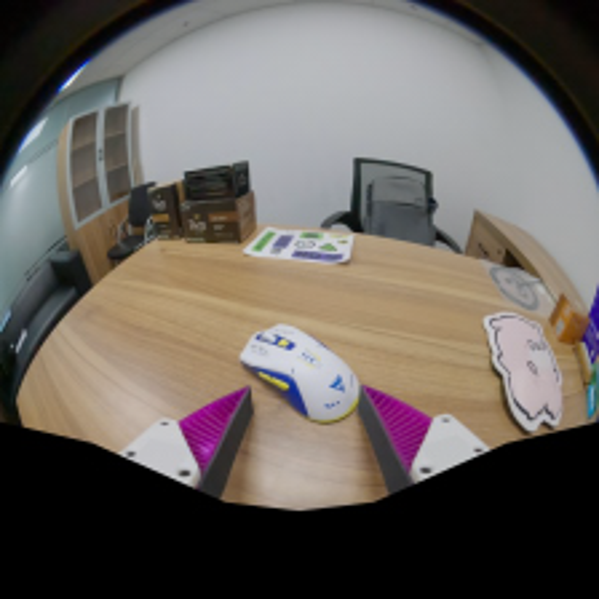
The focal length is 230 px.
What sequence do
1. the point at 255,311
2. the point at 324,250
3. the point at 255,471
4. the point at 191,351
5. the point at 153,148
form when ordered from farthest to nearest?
the point at 153,148 > the point at 324,250 > the point at 255,311 > the point at 191,351 > the point at 255,471

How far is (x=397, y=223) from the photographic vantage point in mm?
933

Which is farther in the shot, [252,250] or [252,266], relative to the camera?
[252,250]

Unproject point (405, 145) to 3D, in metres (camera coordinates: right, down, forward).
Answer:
(0.690, -1.005, 1.172)

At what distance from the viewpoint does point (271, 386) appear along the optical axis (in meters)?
0.21

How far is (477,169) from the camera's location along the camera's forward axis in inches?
41.55

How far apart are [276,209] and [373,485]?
1811 mm

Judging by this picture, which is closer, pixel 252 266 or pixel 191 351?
pixel 191 351

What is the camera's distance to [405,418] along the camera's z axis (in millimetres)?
105

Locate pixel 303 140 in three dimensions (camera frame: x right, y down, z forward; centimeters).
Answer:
(2.4, -109.6, 135.1)

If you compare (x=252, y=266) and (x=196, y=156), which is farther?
(x=196, y=156)

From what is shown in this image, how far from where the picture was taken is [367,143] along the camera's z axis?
1.25m

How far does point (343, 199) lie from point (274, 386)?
1582 millimetres

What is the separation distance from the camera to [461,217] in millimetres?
1313

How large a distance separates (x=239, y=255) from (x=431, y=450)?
42.7cm

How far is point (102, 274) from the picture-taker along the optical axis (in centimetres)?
152.4

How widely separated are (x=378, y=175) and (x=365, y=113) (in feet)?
1.91

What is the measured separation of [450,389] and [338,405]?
12.8 cm

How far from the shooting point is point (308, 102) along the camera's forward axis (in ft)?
3.81

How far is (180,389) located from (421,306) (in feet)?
1.06

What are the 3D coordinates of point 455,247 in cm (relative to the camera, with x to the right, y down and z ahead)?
(67.7, -22.4, 83.4)

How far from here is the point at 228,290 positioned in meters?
0.34

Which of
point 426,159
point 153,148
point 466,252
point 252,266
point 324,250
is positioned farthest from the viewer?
point 153,148
